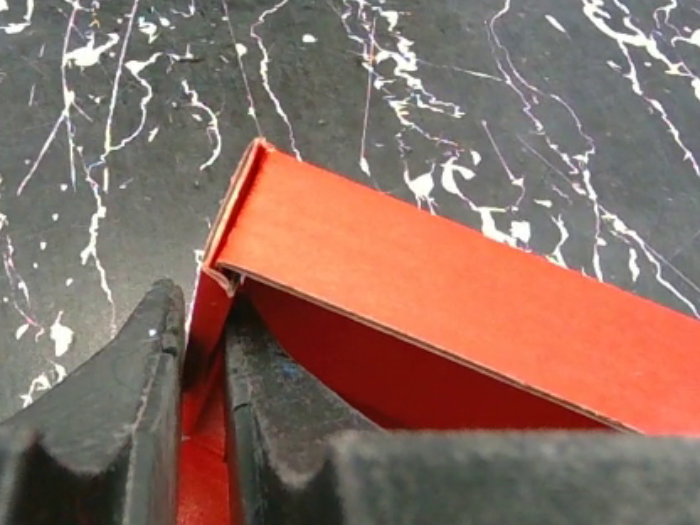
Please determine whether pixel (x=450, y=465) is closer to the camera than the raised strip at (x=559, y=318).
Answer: yes
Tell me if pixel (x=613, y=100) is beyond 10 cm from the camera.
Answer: yes
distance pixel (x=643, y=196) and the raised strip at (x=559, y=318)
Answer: 17.5 cm
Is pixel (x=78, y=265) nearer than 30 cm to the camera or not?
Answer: yes
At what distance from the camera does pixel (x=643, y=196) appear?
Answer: 26.5 cm
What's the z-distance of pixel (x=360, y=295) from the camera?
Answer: 9.8 cm
